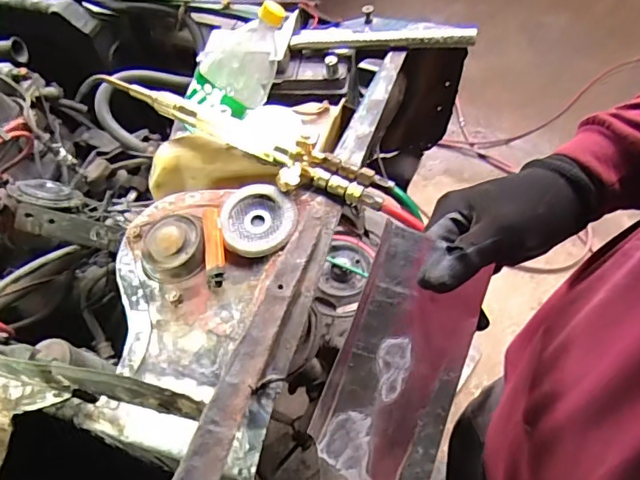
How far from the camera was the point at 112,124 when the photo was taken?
2.731ft

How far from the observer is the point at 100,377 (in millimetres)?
429

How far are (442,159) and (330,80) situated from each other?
140.9 cm

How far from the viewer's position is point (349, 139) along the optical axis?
579 mm

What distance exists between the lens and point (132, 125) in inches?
34.82

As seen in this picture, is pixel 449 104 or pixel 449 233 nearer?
pixel 449 233

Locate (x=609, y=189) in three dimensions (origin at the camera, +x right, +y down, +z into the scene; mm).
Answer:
(225, -39, 382)

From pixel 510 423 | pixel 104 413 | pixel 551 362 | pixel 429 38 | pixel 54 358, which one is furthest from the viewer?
pixel 429 38

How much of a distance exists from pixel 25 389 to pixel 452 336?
41.1 cm

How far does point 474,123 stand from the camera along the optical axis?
2155 mm

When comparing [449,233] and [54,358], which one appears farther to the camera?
[54,358]

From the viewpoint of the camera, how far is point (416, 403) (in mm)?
388

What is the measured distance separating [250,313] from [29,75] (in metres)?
0.675

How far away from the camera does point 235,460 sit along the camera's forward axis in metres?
0.432

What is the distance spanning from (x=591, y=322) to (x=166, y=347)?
14.64 inches

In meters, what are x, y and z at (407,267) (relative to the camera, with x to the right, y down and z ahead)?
(0.067, 0.021, 0.380)

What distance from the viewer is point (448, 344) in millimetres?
393

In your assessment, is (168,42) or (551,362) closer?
(551,362)

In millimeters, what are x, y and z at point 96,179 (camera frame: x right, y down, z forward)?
(-396, -107, 870)

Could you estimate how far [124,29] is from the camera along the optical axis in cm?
93.3

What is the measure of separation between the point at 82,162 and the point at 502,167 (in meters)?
1.661

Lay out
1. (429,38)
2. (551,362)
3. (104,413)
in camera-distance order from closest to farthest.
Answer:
(551,362), (104,413), (429,38)

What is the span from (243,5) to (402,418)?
2.394 feet
